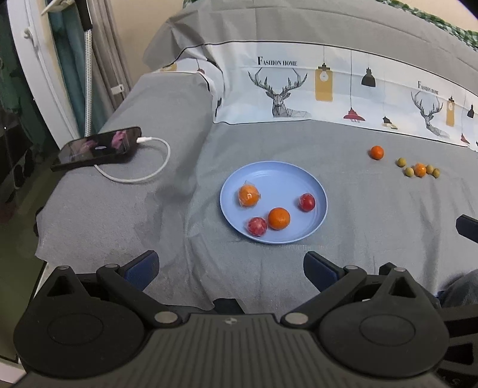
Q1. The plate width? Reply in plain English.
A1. It's about 7.8 inches across.

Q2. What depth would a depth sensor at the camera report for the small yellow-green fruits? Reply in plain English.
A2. That's 17.0 inches.

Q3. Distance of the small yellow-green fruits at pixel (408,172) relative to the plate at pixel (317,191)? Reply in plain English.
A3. My estimate is 11.5 inches.

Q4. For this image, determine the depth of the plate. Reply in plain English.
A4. 16.1 inches.

